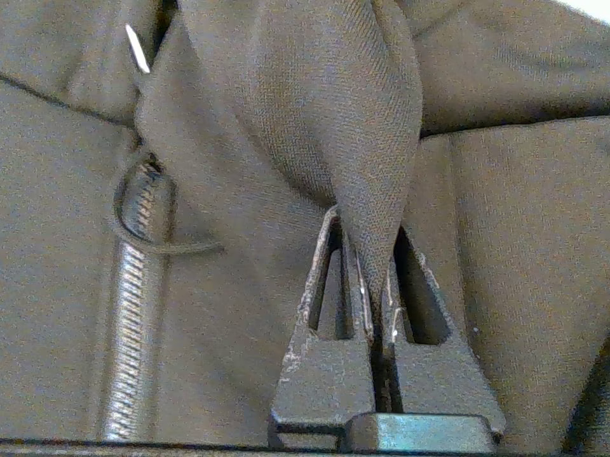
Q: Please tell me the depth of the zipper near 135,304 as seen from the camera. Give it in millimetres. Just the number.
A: 161
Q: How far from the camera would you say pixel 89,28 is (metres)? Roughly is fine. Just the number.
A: 0.18
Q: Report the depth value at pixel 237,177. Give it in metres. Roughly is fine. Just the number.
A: 0.15
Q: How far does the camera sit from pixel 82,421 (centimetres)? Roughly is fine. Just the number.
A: 15
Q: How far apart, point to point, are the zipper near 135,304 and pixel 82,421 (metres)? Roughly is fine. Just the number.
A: 0.04
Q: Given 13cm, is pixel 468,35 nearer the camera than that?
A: No
